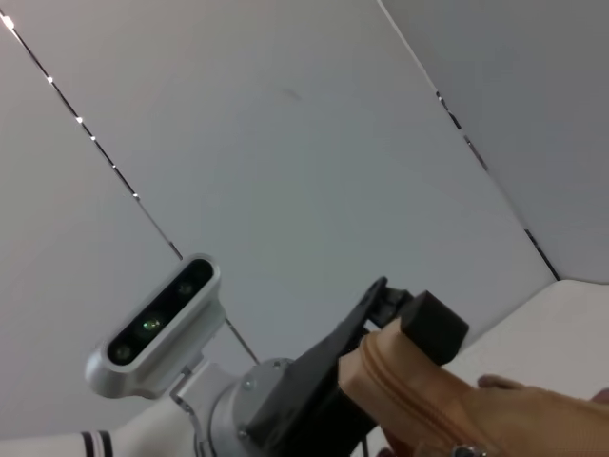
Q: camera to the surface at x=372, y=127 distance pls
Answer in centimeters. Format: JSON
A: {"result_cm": 79.7}
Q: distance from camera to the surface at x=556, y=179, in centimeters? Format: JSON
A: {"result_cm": 71.1}
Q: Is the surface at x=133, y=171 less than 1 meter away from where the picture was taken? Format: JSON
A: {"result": true}
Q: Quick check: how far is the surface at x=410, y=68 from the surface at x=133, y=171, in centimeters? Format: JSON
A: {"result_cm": 40.0}
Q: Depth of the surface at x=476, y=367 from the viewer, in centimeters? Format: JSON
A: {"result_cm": 73.6}
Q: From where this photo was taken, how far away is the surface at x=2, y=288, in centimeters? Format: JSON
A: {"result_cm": 71.3}
